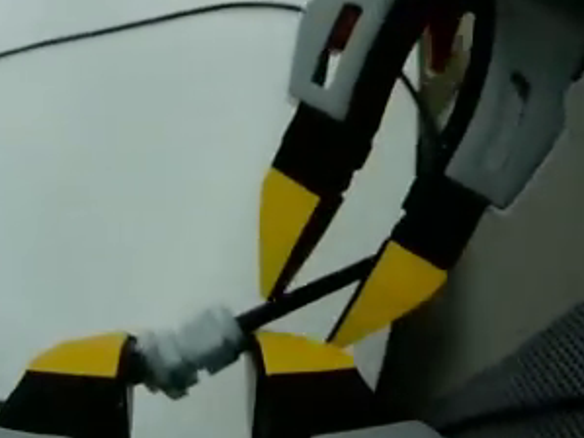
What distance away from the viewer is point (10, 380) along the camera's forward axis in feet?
0.753

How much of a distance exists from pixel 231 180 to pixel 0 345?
0.219 meters

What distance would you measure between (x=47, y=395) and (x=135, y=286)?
0.212 meters

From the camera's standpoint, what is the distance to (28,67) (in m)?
0.398

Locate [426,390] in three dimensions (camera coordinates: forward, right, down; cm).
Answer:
(23.1, 8.7, 10.6)

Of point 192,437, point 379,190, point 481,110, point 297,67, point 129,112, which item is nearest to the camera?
point 481,110

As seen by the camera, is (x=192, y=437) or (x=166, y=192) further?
(x=166, y=192)

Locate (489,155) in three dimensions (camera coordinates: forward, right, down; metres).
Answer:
(0.101, 0.054, -0.014)

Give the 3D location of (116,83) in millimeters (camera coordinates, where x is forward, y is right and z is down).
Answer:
(373, -176, -136)

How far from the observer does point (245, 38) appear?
0.398m

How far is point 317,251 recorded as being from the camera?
282 mm

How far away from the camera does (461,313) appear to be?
0.252 metres

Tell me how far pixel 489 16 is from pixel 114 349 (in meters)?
0.132

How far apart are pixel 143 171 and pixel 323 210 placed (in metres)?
0.230

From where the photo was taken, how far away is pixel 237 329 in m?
0.122

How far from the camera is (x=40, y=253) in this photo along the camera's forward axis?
11.05 inches

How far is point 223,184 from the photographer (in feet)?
1.017

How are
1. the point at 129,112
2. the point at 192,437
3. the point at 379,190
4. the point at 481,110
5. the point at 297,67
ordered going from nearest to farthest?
the point at 481,110, the point at 297,67, the point at 192,437, the point at 379,190, the point at 129,112

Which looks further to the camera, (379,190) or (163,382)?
(379,190)

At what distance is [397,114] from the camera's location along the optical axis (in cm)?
33.9

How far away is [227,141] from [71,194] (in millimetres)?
140

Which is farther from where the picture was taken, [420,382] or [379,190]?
[379,190]

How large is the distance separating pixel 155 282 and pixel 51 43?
36.3 centimetres
